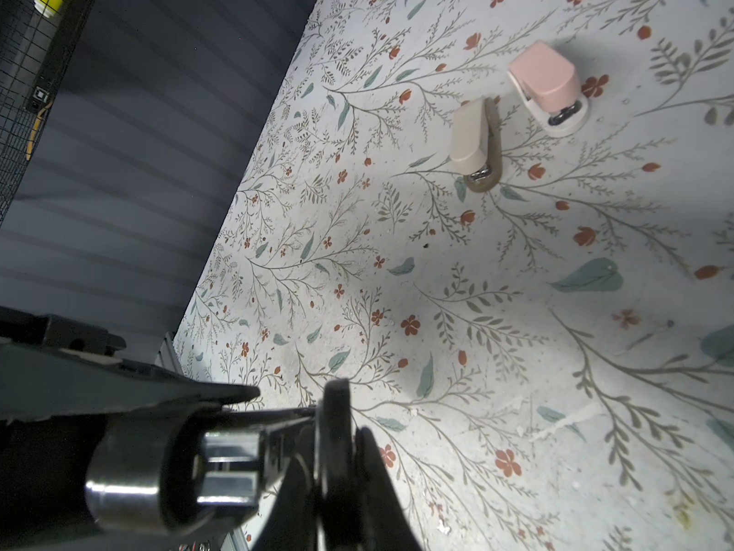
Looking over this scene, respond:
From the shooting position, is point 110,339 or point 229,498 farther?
point 110,339

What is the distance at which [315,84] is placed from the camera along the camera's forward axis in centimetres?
47.1

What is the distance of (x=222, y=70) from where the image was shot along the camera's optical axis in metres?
0.530

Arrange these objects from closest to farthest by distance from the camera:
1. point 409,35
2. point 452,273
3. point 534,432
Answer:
1. point 534,432
2. point 452,273
3. point 409,35

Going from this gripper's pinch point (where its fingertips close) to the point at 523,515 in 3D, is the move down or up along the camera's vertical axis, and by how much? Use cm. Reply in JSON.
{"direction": "down", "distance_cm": 7.8}

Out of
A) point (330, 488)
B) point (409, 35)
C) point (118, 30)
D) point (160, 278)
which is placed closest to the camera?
point (330, 488)

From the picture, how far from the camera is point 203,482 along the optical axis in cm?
7.8

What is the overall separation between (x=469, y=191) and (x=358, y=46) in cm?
29.6

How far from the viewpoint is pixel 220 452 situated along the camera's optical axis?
3.11 inches

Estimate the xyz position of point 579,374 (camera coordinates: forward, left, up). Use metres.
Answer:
(0.187, -0.119, -0.052)

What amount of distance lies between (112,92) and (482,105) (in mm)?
544

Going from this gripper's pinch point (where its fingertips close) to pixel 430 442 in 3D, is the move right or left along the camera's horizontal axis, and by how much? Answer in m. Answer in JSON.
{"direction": "right", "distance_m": 0.054}

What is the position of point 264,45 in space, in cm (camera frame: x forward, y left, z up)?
(56.3, 19.8, 41.2)

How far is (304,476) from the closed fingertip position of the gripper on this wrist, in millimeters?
24

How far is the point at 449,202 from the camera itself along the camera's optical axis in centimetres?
26.9

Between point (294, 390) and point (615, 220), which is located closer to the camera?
point (615, 220)

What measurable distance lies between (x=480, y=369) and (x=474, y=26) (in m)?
0.296

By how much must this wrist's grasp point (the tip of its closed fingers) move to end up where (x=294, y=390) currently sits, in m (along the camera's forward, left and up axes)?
(0.234, 0.070, -0.068)

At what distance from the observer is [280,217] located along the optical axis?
43.8cm

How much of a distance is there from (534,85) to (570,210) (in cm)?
7.9

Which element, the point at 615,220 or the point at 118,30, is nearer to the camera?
the point at 615,220

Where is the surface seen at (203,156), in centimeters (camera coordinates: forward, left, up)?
(55.2, 31.1, 21.1)

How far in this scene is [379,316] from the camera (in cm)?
28.4

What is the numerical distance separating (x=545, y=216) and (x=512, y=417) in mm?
125

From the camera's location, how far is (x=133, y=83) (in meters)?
0.453

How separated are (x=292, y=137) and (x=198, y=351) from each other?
36.1cm

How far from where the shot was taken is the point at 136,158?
0.485 m
